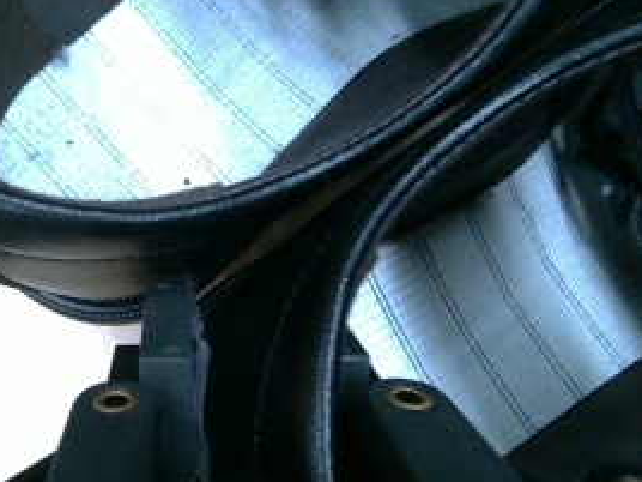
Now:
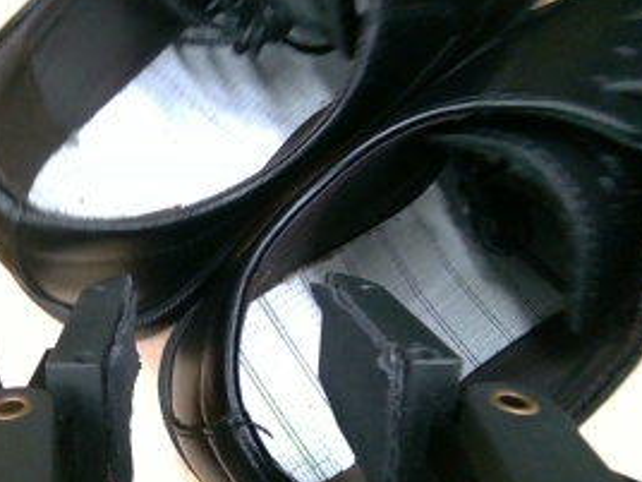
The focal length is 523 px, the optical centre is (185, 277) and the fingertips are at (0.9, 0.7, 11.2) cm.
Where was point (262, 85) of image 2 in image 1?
[318, 4]
